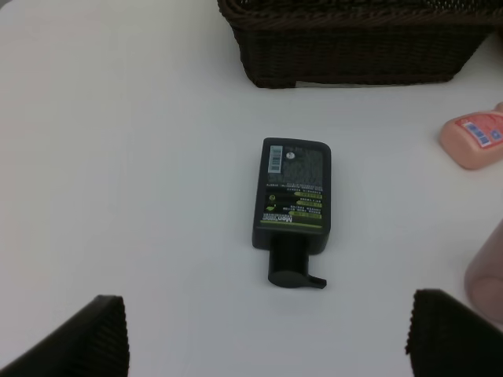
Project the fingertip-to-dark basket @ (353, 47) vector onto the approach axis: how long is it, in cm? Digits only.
38.8
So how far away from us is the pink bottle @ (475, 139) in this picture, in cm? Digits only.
44.5
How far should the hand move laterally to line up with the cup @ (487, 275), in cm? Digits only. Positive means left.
-17.1
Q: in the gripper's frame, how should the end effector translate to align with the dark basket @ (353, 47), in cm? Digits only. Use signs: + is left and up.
(-9.5, 2.1)
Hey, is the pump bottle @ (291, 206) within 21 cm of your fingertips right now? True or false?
false
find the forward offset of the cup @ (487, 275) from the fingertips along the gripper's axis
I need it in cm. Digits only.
20.3
